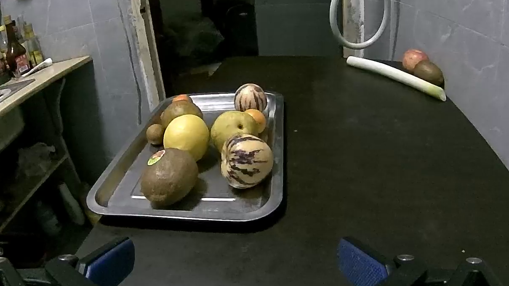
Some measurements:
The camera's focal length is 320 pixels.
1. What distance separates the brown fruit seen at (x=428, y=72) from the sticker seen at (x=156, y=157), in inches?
21in
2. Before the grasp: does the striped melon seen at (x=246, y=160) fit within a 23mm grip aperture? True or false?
false
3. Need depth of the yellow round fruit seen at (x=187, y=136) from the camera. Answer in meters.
0.35m
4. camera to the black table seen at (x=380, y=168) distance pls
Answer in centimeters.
34cm
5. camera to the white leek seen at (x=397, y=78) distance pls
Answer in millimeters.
556mm
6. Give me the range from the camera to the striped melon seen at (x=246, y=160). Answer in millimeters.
302mm
